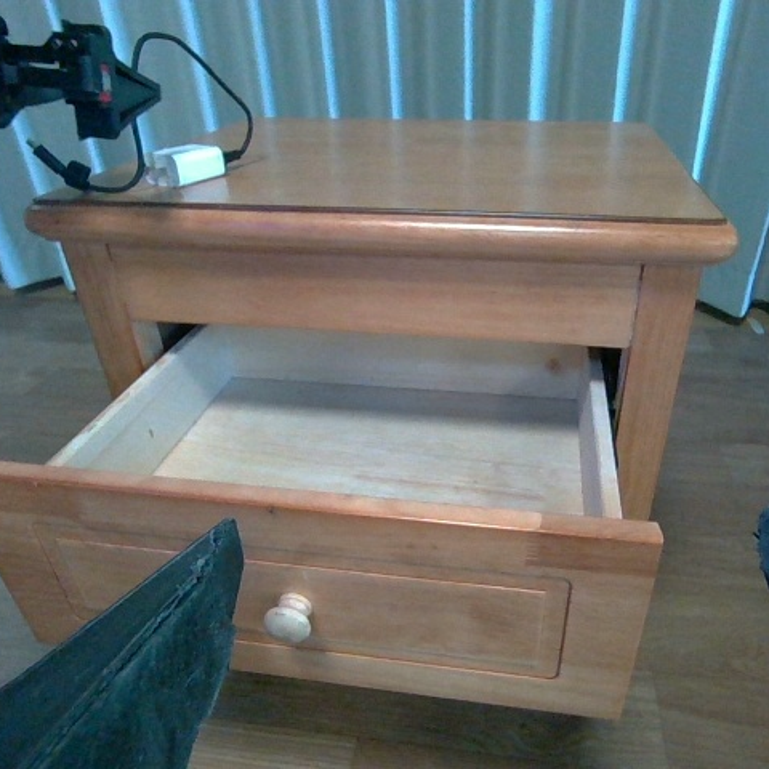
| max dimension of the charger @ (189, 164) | 5.7 cm |
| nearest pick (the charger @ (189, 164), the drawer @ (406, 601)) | the drawer |
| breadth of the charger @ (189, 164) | 2.9 cm |
